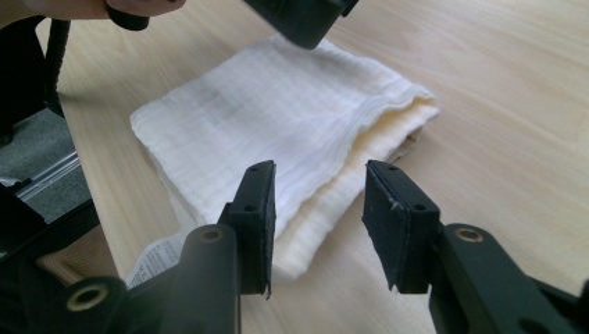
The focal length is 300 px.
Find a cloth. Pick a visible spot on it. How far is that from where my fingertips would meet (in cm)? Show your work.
Where the fingertips would meet: at (317, 184), depth ≈ 11.2 cm
Cloth: at (316, 110), depth ≈ 18.2 cm
Ahead = object depth - fingertip depth = 18.2 - 11.2 = 7.0 cm
Right of the fingertips ≈ 0.4 cm
Down from the fingertips ≈ -4.0 cm
Straight-line distance = √(ahead² + right² + down²) = √(7.0² + 0.4² + (-4.0)²) = 8.1 cm
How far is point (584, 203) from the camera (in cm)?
14.0
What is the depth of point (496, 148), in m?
0.163
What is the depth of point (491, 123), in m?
0.173
